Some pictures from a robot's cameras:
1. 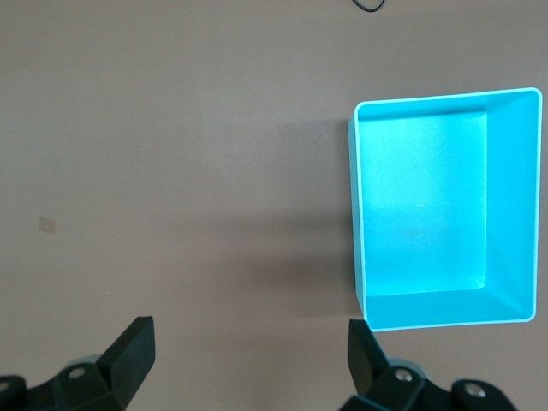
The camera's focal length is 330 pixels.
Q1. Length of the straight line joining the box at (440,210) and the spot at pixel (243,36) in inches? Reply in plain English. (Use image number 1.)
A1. Close to 16.8 inches.

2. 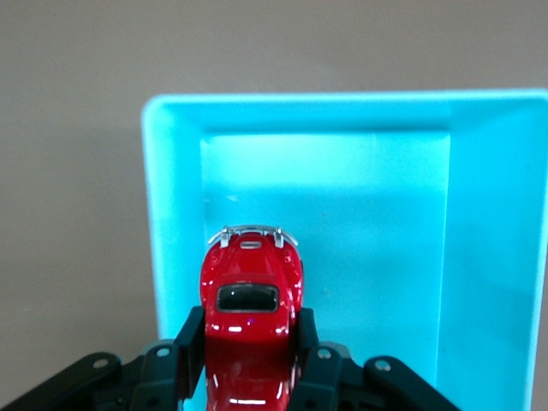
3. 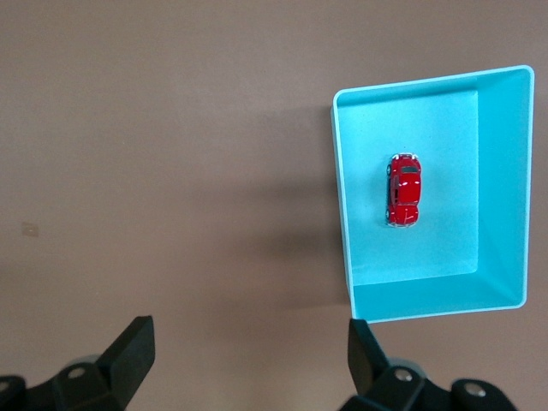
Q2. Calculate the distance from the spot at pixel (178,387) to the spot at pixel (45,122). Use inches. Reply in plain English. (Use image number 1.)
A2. It comes to 20.4 inches.

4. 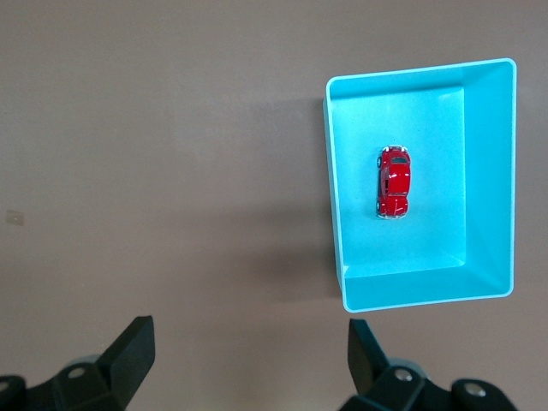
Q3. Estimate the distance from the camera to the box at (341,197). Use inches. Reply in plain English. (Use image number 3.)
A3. Its depth is about 18.0 inches.

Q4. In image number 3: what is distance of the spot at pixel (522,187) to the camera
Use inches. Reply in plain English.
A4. Close to 16.8 inches.

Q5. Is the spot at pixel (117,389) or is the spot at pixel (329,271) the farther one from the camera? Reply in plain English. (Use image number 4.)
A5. The more distant is the spot at pixel (329,271).

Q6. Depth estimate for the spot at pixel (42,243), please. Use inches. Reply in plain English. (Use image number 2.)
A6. The spot at pixel (42,243) sits about 11.8 inches away.

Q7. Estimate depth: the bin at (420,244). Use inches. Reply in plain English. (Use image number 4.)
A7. Close to 21.7 inches.

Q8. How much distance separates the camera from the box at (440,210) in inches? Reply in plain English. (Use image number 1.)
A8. Estimated at 21.4 inches.

